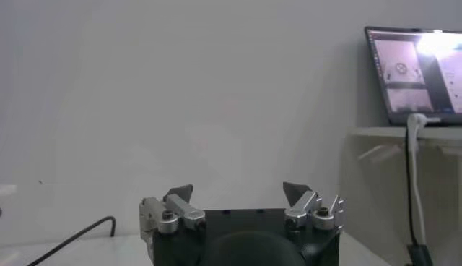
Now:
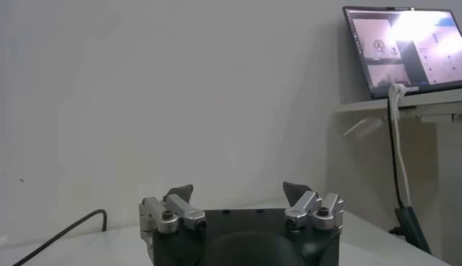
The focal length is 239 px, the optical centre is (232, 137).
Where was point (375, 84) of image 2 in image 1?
[394, 110]
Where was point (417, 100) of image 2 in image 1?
[438, 133]
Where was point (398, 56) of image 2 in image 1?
[421, 81]
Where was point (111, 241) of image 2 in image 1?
[118, 246]
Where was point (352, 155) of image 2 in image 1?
[366, 179]
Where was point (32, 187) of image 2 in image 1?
[50, 190]
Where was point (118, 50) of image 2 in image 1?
[138, 64]
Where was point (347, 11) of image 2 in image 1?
[369, 31]
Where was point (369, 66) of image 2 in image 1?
[389, 90]
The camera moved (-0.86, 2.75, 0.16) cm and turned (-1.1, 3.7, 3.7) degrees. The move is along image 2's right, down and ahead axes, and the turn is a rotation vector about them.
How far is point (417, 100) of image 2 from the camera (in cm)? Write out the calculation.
In image 1: (438, 133)
Lens distortion: small
Without the rotation = (438, 133) rotated by (1.1, -3.7, -3.7) degrees = (412, 117)
Parallax in y = 117 − 100 = 17 px
Pixels from centre = 117 − 137 = -20 px
Depth = (focal length × move down − pixels from centre × move ahead) / parallax = (239 × 2.75 − (-20) × 0.16) / 17 = (657.25 − (-3.2)) / 17 = 660.45 / 17 = 38.9 cm
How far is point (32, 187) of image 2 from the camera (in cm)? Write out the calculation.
In image 1: (50, 190)
Lens distortion: small
Without the rotation = (50, 190) rotated by (1.1, -3.7, -3.7) degrees = (29, 201)
Parallax in y = 201 − 187 = 14 px
Pixels from centre = 201 − 137 = 64 px
Depth = (focal length × move down − pixels from centre × move ahead) / parallax = (239 × 2.75 − 64 × 0.16) / 14 = (657.25 − 10.24) / 14 = 647.01 / 14 = 46.2 cm
